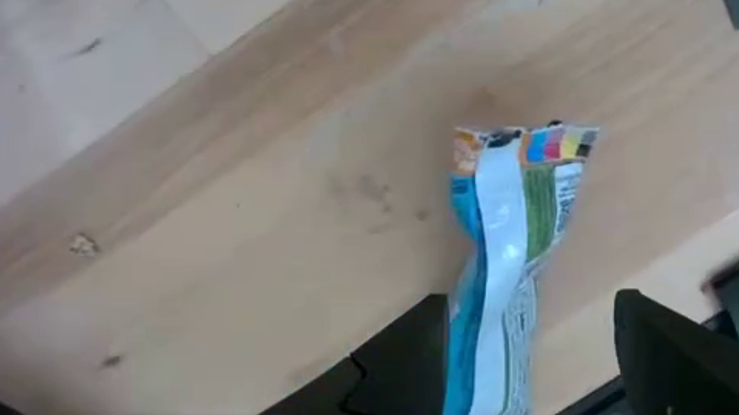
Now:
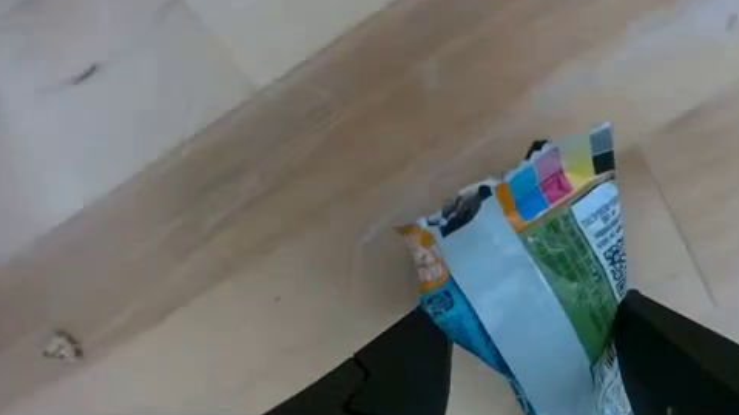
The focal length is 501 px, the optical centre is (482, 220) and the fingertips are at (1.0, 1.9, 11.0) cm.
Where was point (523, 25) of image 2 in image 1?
[398, 4]
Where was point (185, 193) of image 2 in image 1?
[169, 128]
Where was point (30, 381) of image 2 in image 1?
[59, 271]
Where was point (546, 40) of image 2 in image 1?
[417, 15]
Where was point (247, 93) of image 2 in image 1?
[205, 57]
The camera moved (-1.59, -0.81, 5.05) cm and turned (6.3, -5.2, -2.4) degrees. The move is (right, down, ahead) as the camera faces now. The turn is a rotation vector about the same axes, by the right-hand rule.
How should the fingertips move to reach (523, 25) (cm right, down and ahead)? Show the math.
Match in image 1: (398, 4)
Lens distortion: small
Without the rotation = (398, 4) rotated by (-6.3, 5.2, 2.4) degrees = (454, 66)
Disparity in x = 454 − 523 = -69 px
Pixels from centre = 454 − 482 = -28 px
Depth = (focal length × move right − pixels from centre × move ahead) / disparity = (501 × (-1.59) − (-28) × 5.05) / (-69) = (-796.59 − (-141.4)) / (-69) = -655.19 / (-69) = 9.5 cm
Right of the camera = (x − centre x) × depth / focal length = (523 − 482) × 9.5 / 501 = 0.8 cm
Down from the camera = (y − centre y) × depth / focal length = (25 − 220) × 9.5 / 501 = -3.7 cm
From the fingertips = (right, down, depth) − fingertips = (0.8, -3.7, 9.5) − (1.0, 1.9, 11.0) = (-0.2, -5.6, -1.5) cm
Is that point where the fingertips would close? no
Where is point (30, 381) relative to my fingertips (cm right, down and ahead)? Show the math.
Match in image 1: (59, 271)
Lens distortion: small
Without the rotation = (59, 271) rotated by (-6.3, 5.2, 2.4) degrees = (123, 306)
Disparity in x = 123 − 30 = 93 px
Pixels from centre = 123 − 482 = -359 px
Depth = (focal length × move right − pixels from centre × move ahead) / disparity = (501 × (-1.59) − (-359) × 5.05) / 93 = (-796.59 − (-1812.95)) / 93 = 1016.36 / 93 = 10.9 cm
Right of the camera ≈ -10.0 cm
Down from the camera ≈ 3.6 cm
From the fingertips = (right, down, depth) − fingertips = (-10.0, 3.6, 10.9) − (1.0, 1.9, 11.0) = (-11.0, 1.7, -0.1) cm
Is that point where the fingertips would close? no
